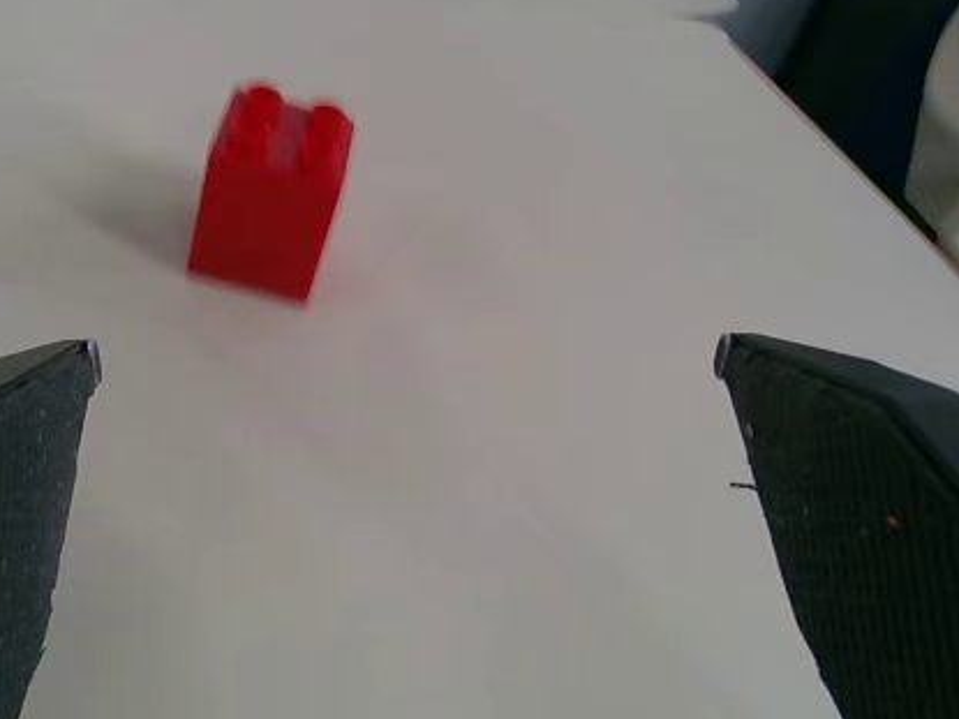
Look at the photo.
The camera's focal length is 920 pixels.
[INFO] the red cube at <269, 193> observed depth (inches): 8.3
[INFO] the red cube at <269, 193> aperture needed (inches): 1.2
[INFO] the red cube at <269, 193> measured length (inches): 1.9
